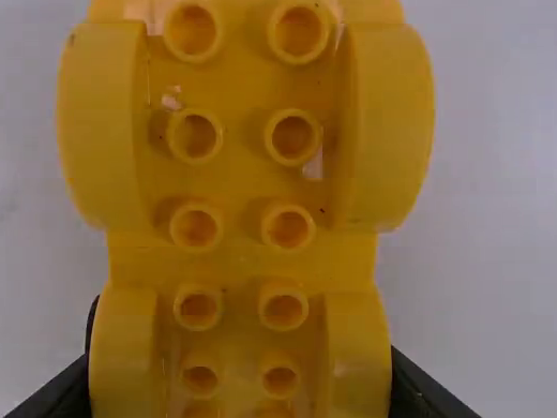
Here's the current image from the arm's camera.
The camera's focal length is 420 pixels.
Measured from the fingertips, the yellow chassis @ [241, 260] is 3 centimetres away.
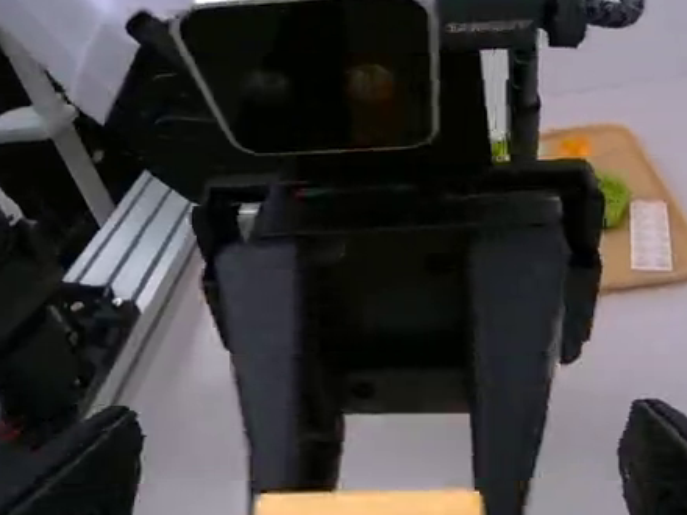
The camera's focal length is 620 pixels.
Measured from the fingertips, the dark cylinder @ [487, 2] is 8 centimetres away.
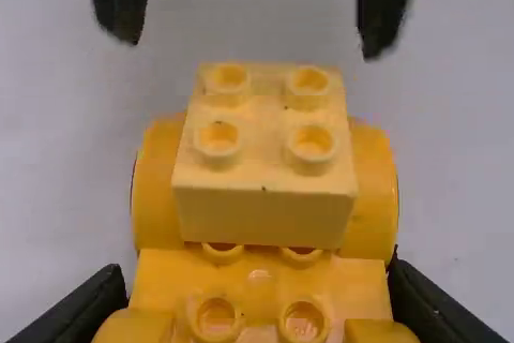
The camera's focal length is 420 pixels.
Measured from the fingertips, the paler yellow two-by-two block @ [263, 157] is 4 centimetres away.
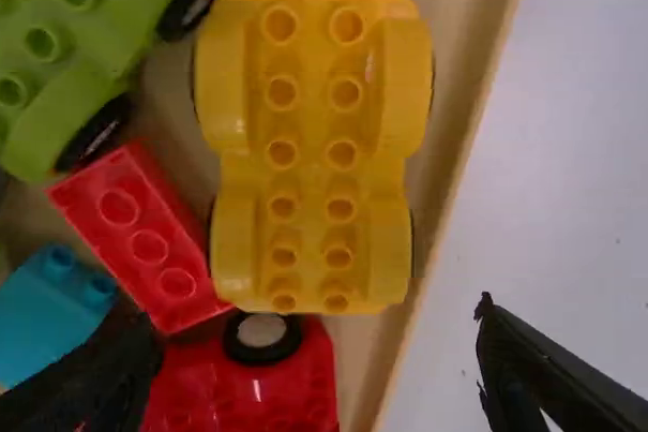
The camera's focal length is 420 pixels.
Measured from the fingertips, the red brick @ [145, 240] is 7 centimetres away.
